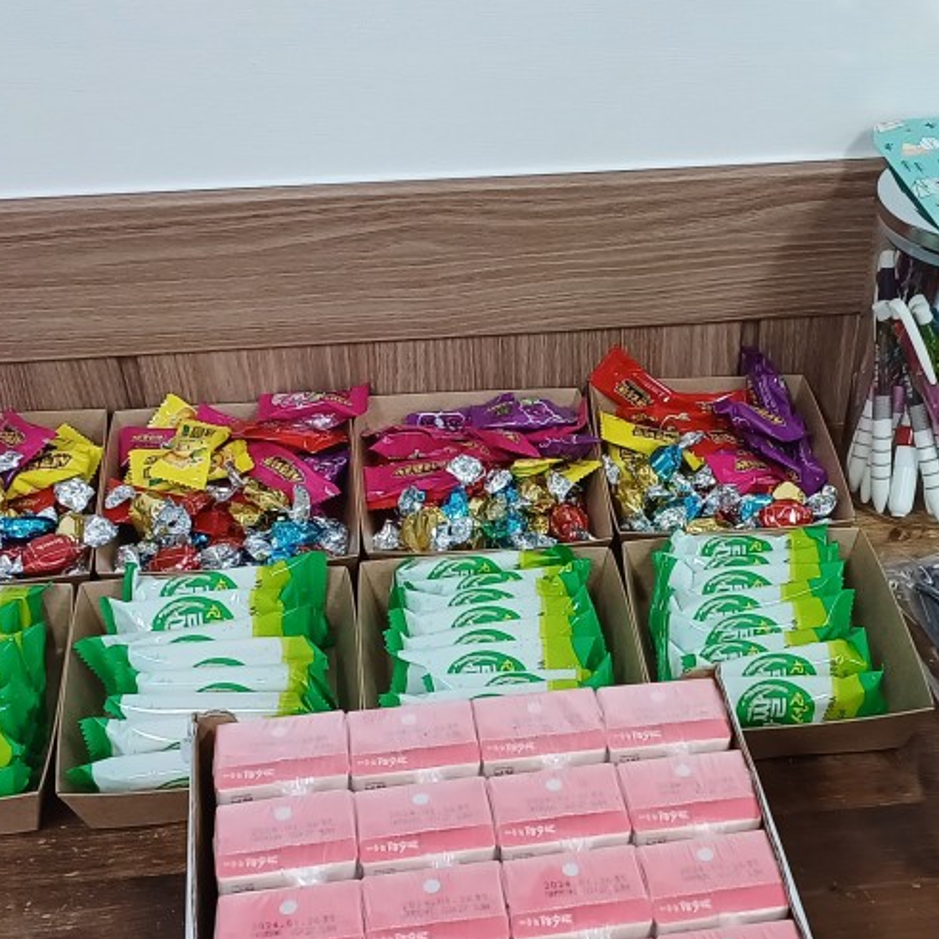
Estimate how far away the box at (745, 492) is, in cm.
91.7
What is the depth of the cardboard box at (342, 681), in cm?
76.7
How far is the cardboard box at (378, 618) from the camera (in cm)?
78.8
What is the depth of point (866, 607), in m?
0.795
